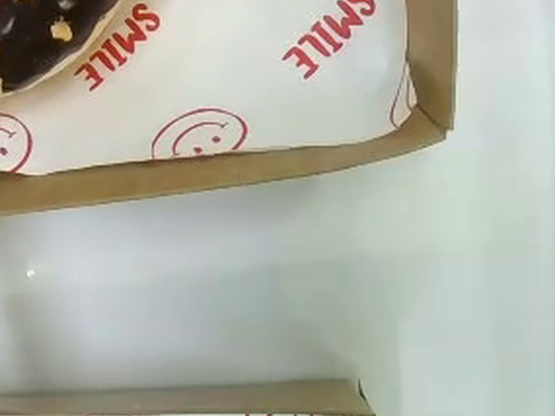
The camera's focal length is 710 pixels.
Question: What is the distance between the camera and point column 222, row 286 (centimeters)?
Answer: ~15.8 cm

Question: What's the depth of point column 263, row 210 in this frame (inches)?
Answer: ~6.0 in

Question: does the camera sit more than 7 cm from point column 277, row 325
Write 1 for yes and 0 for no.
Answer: 1

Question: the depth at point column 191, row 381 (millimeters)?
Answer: ~165 mm

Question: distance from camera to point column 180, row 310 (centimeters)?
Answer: ~16.0 cm

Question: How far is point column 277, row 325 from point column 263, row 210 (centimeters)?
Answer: ~2.7 cm

